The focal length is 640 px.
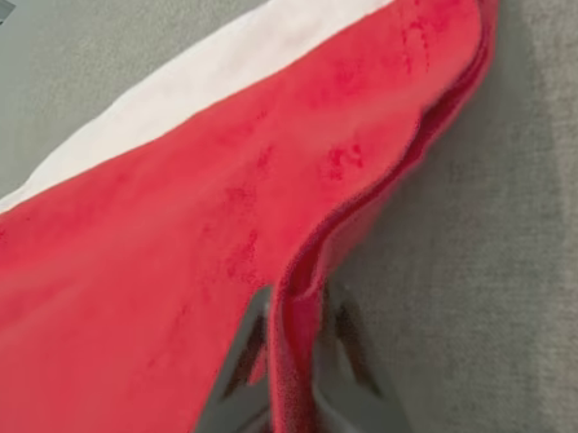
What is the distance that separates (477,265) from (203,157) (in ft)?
0.264

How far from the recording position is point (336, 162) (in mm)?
128

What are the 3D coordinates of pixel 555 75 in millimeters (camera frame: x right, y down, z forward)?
(52, -27, 127)

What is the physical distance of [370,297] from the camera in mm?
144

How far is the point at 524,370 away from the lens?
11.4cm

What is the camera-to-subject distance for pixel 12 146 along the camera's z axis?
0.390 m

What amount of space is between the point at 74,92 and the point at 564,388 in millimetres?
287

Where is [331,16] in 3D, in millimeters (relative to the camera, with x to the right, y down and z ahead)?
(11, -49, 159)

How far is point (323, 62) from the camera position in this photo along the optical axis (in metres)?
0.150

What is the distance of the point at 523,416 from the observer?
0.111 metres

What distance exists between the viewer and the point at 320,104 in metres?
0.147

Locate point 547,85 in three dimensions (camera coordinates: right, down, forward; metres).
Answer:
(0.051, -0.025, 0.127)

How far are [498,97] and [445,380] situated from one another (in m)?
0.059

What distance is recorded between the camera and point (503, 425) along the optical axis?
11.3 centimetres

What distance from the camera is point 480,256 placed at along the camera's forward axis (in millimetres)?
126
